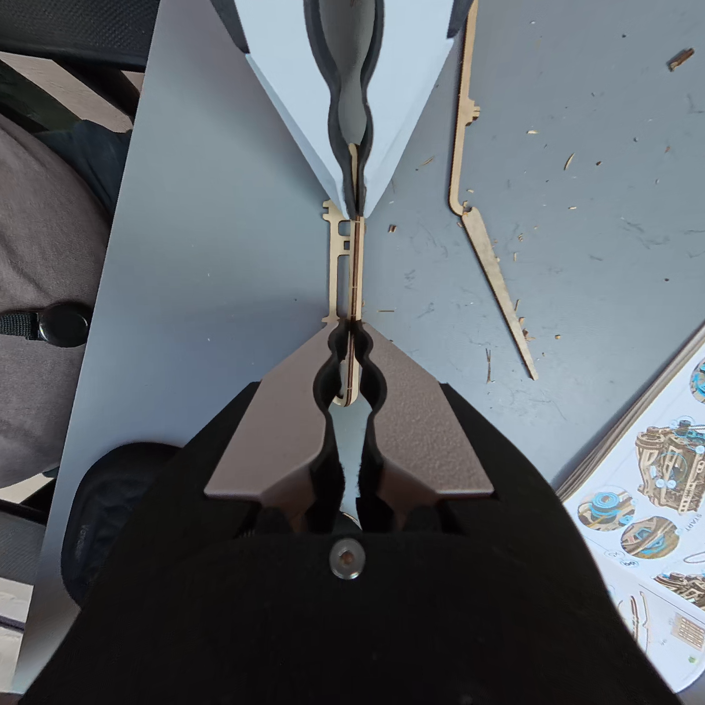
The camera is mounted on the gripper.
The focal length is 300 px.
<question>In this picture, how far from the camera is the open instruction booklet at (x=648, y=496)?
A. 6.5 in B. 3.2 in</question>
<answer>A. 6.5 in</answer>
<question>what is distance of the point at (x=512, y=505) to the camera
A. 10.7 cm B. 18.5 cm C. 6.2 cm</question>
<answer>C. 6.2 cm</answer>
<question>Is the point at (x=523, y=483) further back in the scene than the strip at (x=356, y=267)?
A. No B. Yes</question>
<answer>A. No</answer>
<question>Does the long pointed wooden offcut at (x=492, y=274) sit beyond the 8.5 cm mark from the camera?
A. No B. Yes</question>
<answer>B. Yes</answer>
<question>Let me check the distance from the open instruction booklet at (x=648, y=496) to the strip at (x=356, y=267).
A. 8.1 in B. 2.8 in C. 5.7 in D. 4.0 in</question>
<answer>A. 8.1 in</answer>
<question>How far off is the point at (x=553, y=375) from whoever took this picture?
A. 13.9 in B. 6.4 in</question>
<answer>B. 6.4 in</answer>
